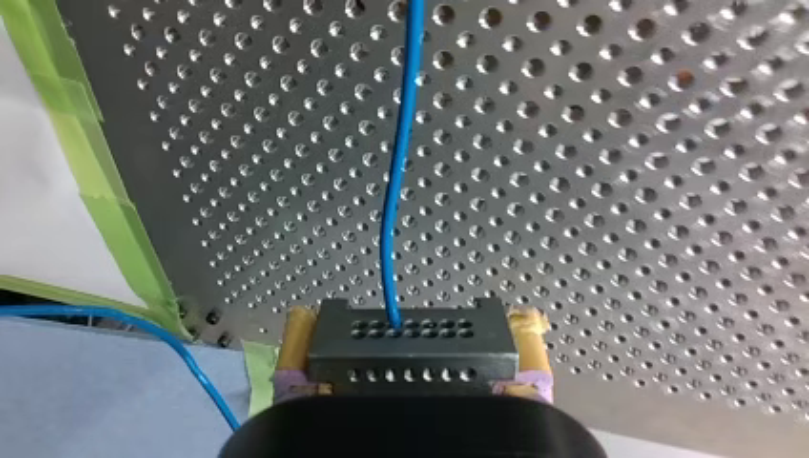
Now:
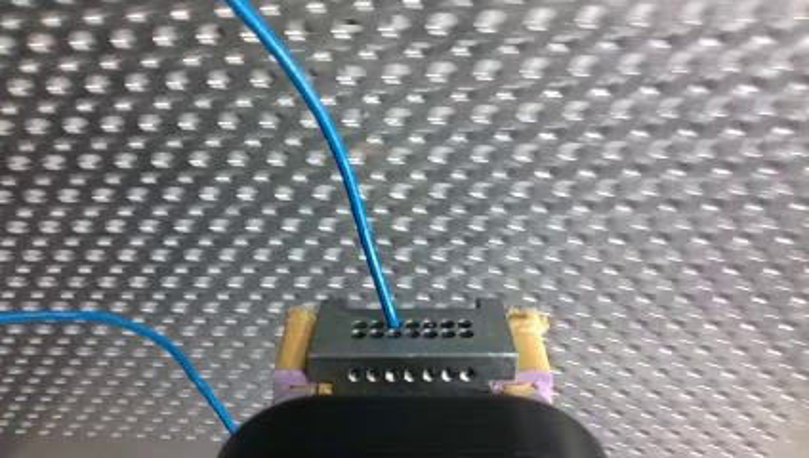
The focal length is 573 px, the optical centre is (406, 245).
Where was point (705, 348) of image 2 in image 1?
out of view
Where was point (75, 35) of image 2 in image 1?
out of view
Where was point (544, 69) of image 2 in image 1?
out of view
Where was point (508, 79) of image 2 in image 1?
out of view
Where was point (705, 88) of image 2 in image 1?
out of view
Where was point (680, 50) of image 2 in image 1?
out of view
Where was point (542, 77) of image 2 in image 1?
out of view
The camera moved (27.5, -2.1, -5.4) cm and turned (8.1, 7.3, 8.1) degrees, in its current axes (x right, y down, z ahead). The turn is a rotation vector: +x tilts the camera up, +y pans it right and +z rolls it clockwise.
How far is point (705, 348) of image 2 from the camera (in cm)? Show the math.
In image 1: out of view, so can't triangulate
Depth ≈ 33.3 cm
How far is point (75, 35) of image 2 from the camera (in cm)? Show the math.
In image 1: out of view, so can't triangulate
Depth ≈ 25.6 cm
